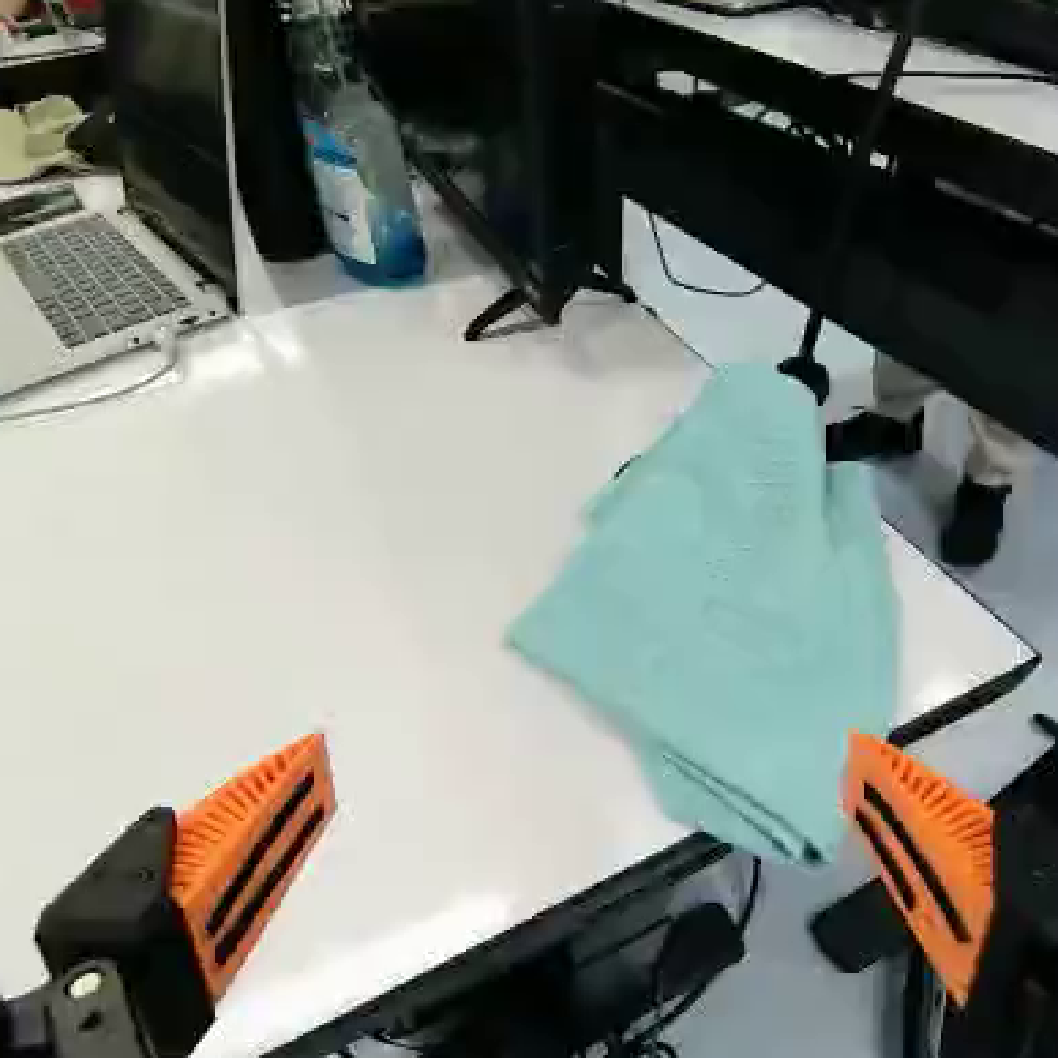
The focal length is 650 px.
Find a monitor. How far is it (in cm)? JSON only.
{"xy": [162, 14], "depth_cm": 50.6}
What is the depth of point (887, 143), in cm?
40.1
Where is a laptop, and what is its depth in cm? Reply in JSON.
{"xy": [72, 293], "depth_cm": 56.4}
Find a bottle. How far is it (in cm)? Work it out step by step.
Location: (364, 184)
Endpoints: (303, 117), (374, 99)
Size in pixels = √((374 - 303)² + (117 - 99)²) = 73 px
Physical size ≈ 5.9 cm
Depth = focal length × physical size / size in pixels = 650 × 5.9 / 73 = 52.5 cm
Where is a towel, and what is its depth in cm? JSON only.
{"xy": [721, 614], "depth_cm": 32.8}
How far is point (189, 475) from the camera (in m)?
0.423
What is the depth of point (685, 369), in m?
0.499
